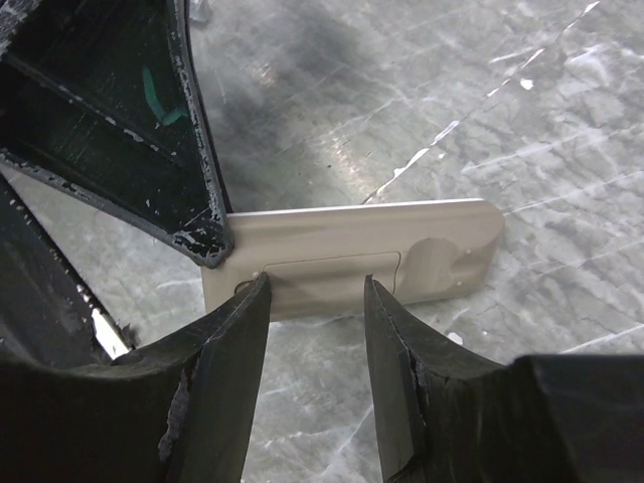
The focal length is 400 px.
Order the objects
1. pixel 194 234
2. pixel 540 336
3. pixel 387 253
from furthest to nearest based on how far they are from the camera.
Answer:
pixel 540 336, pixel 387 253, pixel 194 234

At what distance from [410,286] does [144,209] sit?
0.11m

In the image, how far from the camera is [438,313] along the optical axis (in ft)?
0.68

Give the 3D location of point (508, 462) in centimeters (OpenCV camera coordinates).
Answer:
(1.7, 2.2, 3.8)

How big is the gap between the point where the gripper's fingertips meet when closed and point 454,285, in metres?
0.07

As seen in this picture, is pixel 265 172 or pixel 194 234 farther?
pixel 265 172

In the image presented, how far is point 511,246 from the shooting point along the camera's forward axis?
20.7 centimetres

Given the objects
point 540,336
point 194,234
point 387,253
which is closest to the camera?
point 194,234

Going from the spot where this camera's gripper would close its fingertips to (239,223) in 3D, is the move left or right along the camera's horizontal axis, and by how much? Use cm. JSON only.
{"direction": "left", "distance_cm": 2.8}

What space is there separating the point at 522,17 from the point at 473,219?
129mm

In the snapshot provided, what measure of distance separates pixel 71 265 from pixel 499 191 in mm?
238

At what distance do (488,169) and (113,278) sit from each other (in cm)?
21.3

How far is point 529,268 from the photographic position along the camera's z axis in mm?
206

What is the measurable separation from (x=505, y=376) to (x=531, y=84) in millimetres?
221

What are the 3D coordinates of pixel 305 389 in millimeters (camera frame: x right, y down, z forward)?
(-13, 79, 207)

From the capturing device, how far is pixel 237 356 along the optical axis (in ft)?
0.34

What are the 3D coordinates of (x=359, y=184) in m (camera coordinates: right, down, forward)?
(0.016, -0.029, 0.214)

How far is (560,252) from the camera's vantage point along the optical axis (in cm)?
20.5

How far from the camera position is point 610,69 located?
0.21m

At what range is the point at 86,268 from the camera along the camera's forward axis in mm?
220

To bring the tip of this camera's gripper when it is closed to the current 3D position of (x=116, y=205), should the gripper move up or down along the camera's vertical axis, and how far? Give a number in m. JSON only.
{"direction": "up", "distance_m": 0.029}

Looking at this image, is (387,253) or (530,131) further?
(530,131)

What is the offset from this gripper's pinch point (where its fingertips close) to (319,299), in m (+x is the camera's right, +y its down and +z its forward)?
(0.001, 0.007, 0.016)

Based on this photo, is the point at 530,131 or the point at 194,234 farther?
the point at 530,131

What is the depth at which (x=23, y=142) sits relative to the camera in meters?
0.11

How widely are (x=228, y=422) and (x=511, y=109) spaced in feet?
0.67

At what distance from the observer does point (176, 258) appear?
0.712ft
